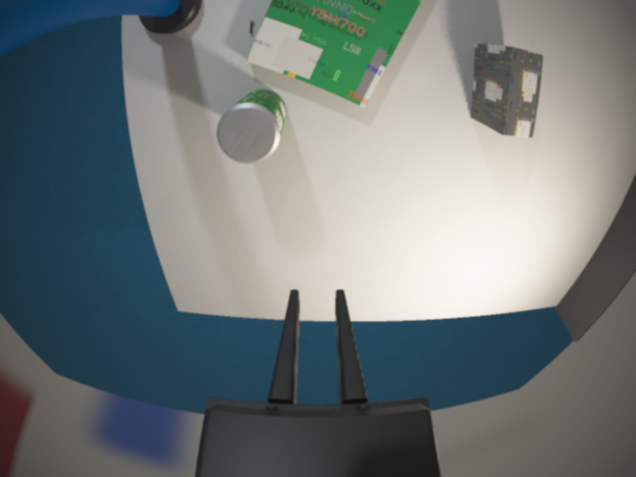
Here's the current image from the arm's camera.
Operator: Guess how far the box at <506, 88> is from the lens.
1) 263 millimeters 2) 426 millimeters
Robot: 1)
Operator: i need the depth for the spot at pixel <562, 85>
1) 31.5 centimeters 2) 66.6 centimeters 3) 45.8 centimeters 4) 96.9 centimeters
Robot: 1)
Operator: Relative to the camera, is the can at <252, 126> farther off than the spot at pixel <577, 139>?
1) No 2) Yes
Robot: 1)
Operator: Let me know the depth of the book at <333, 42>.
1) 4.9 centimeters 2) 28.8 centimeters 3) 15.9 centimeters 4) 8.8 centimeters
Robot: 2)
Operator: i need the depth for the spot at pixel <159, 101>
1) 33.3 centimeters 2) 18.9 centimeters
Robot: 1)
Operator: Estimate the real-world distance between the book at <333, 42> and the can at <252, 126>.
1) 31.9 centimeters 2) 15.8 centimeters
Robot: 2)
